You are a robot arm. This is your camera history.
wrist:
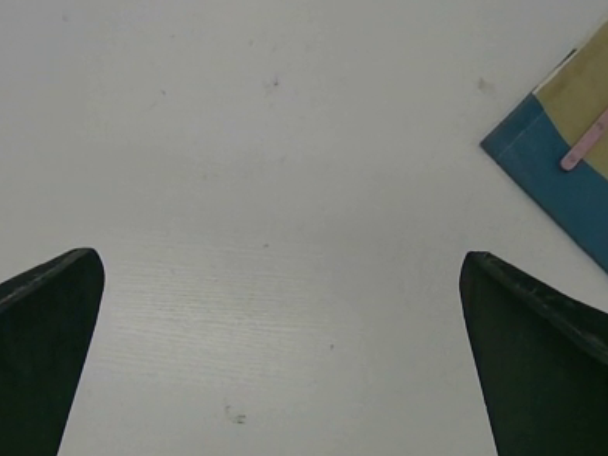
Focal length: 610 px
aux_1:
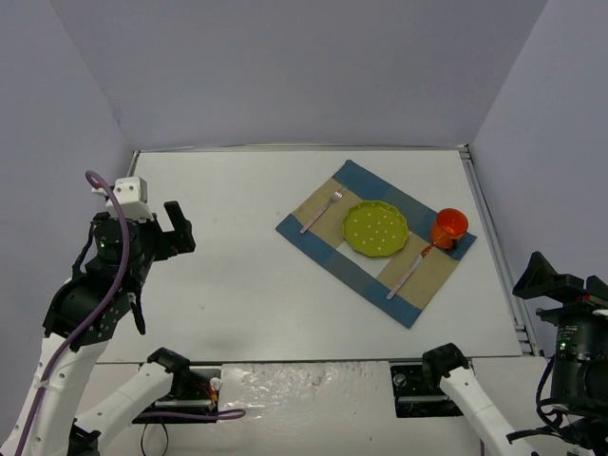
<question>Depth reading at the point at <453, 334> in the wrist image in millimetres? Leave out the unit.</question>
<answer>479</answer>
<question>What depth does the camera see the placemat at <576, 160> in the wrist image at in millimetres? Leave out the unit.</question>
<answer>527</answer>
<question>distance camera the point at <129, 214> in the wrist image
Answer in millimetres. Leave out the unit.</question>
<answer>473</answer>
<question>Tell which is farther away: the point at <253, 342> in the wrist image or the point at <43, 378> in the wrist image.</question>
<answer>point at <253, 342> in the wrist image</answer>
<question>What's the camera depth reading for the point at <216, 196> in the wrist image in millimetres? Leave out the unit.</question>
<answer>486</answer>
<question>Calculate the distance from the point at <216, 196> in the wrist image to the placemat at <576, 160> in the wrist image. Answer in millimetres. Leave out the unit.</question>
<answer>314</answer>
